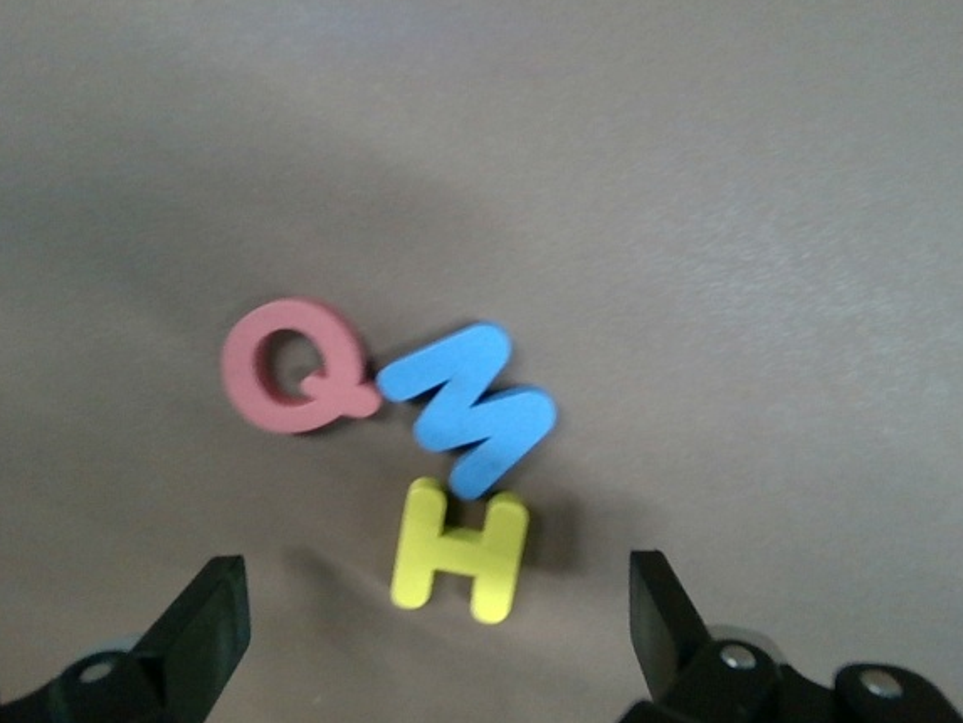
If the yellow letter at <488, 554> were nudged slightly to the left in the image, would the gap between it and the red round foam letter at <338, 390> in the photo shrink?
yes

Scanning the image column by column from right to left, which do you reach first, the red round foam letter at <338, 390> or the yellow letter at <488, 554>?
the yellow letter

